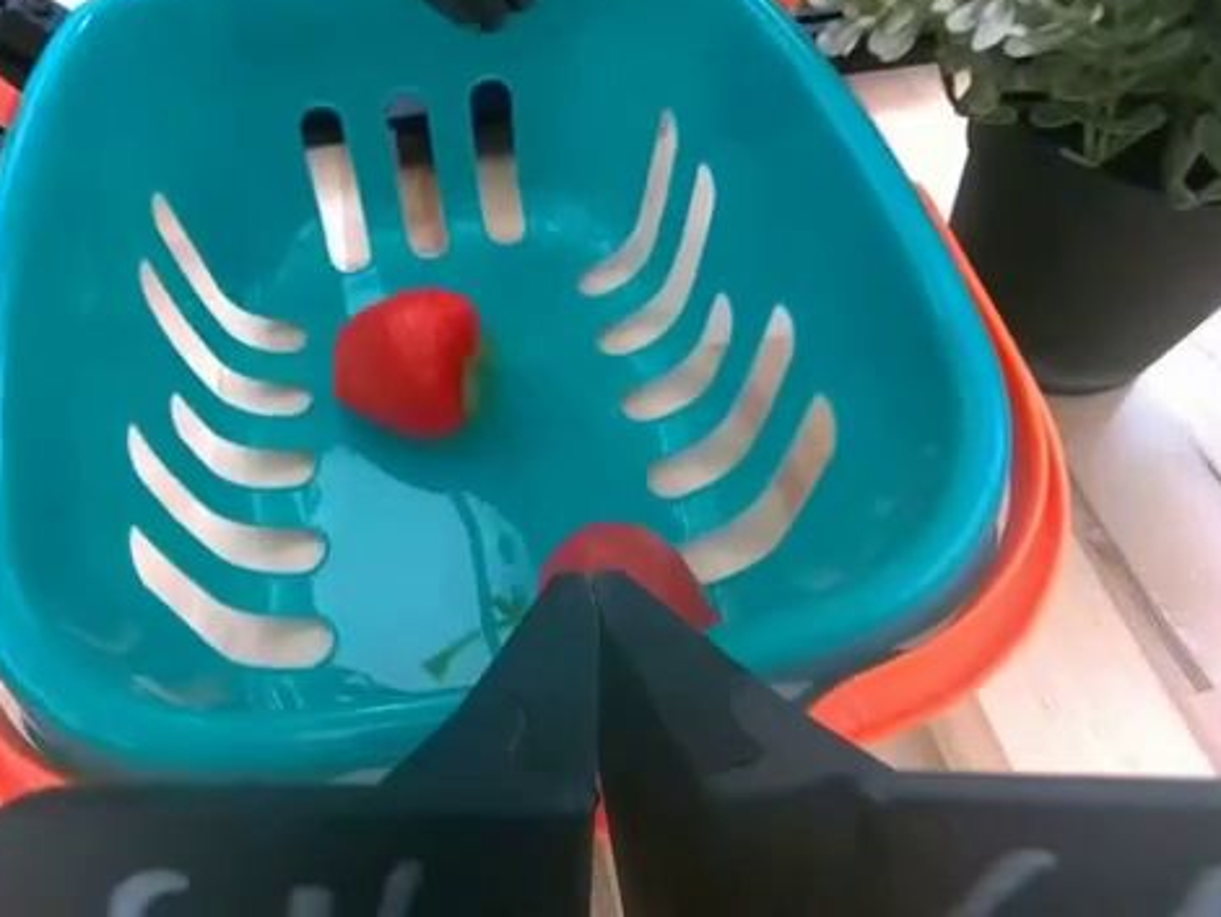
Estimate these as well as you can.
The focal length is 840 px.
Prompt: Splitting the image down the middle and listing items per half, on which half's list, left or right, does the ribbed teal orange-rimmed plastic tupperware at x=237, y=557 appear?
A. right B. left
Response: B.

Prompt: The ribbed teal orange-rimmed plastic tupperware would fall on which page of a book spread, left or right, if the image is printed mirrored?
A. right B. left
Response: A.

